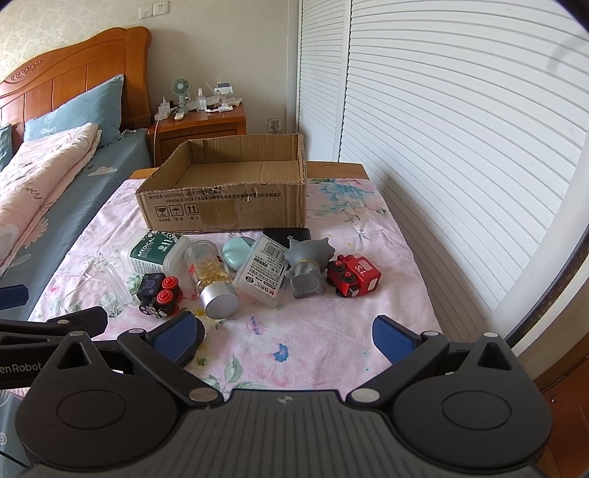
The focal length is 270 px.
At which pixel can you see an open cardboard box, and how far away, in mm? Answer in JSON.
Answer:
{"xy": [228, 213], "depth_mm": 382}

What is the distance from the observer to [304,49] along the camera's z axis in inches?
45.20

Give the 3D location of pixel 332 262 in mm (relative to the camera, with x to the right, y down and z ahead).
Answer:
(56, 11, 322)

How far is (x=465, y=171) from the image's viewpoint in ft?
1.239

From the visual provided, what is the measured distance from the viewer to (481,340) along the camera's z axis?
0.073 meters

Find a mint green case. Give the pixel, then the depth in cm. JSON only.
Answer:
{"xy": [237, 252], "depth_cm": 34.2}

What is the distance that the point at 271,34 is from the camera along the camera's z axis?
46.37 inches

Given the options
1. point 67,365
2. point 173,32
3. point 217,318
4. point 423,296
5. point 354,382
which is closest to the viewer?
point 67,365

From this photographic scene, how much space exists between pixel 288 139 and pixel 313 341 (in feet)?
1.401

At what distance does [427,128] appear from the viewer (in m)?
0.448

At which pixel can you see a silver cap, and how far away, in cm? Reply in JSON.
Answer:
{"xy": [220, 302], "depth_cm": 27.3}

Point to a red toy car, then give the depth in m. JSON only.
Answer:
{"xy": [353, 276], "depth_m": 0.304}

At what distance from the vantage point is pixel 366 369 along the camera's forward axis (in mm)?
244

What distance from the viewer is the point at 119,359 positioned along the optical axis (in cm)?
7.5

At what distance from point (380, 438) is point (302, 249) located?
0.931 ft

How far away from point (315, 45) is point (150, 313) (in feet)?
4.152

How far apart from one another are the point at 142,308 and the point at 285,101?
1553mm

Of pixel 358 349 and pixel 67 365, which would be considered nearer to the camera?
pixel 67 365

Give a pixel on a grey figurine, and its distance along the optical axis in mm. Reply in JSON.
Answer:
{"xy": [307, 265], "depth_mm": 292}

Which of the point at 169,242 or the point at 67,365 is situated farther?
the point at 169,242

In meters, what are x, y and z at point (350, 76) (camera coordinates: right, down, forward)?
(0.200, -0.543, 0.702)

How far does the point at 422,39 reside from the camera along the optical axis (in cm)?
36.4

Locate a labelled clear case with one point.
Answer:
(263, 274)
